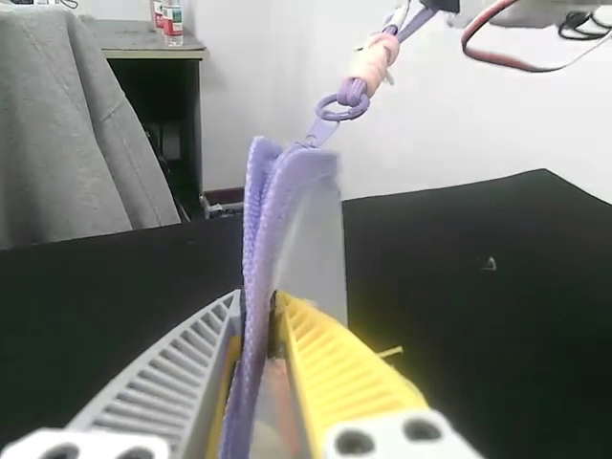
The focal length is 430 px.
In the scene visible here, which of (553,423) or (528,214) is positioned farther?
(528,214)

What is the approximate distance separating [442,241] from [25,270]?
1.513 feet

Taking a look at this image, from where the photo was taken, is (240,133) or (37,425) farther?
(240,133)

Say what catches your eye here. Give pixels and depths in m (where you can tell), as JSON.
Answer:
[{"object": "white wall", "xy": [477, 123], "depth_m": 0.951}, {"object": "dark cabinet", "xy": [163, 106]}, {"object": "grey cloth", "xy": [67, 143], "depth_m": 0.492}, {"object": "black table cover", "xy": [497, 288], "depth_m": 0.462}]

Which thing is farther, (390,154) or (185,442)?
(390,154)

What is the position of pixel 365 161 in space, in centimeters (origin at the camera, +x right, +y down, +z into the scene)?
(22.8, -20.5, 142.2)

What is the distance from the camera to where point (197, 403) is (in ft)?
0.28

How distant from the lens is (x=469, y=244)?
533 mm

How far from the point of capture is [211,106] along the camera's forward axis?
1.59 meters

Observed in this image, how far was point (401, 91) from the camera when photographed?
1185 millimetres

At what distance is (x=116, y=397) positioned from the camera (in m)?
0.09

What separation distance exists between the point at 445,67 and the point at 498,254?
0.66 meters

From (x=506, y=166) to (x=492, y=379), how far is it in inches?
25.41

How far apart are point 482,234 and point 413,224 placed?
0.09 metres

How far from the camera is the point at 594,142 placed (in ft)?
2.35

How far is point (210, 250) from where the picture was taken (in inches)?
19.19

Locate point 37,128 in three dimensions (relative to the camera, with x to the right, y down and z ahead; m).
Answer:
(-0.282, -0.104, 0.476)

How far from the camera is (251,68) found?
5.243 ft
